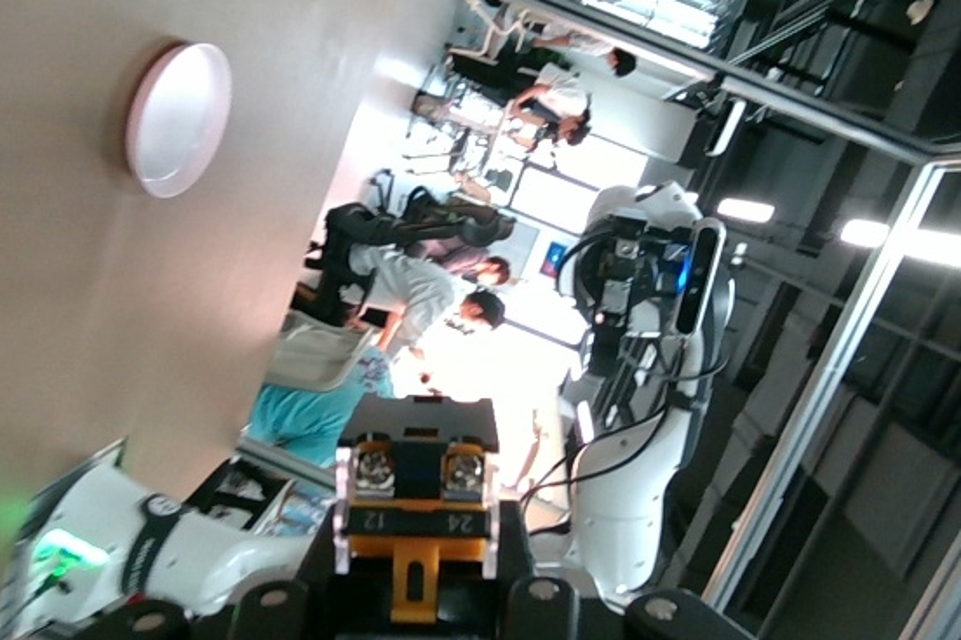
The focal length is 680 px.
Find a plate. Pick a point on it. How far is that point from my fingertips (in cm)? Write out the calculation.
Where the fingertips would meet: at (426, 538), depth ≈ 16.4 cm
Plate: at (181, 101), depth ≈ 73.4 cm
Forward = object depth - fingertip depth = 73.4 - 16.4 = 57.0 cm
Right of the fingertips ≈ -30.4 cm
Down from the fingertips ≈ -26.1 cm
Distance = √(forward² + right² + down²) = √(57.0² + (-30.4)² + (-26.1)²) = 69.7 cm
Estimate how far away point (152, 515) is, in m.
0.841
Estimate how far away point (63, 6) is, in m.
0.537
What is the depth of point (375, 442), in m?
0.127
